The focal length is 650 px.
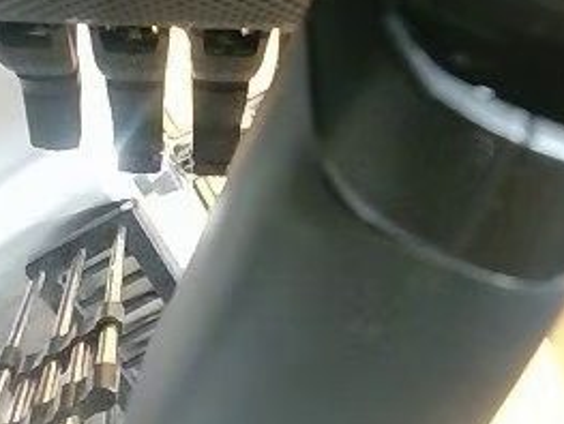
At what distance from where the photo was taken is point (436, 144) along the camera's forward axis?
0.167ft

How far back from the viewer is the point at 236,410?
0.202ft

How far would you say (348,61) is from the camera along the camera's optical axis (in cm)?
5.4

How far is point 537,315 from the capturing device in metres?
0.059

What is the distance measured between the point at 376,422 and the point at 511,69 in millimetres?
33

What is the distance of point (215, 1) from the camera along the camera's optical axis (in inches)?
3.07

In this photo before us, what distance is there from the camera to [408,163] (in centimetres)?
5.2

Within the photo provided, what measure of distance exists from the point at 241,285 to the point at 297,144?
1.4cm

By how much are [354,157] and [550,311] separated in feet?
0.076

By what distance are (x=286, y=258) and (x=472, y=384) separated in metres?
0.021

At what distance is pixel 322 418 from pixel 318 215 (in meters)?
0.020

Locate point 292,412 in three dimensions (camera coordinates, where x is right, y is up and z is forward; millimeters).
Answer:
(1, -19, 60)

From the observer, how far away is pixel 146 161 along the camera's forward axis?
0.158 metres

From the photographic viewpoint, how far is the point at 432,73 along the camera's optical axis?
52 millimetres

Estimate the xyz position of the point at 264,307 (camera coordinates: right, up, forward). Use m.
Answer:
(-0.002, -0.009, 0.058)

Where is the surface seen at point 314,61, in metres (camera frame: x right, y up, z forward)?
(0.003, 0.013, 0.056)

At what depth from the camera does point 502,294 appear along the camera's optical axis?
0.183ft
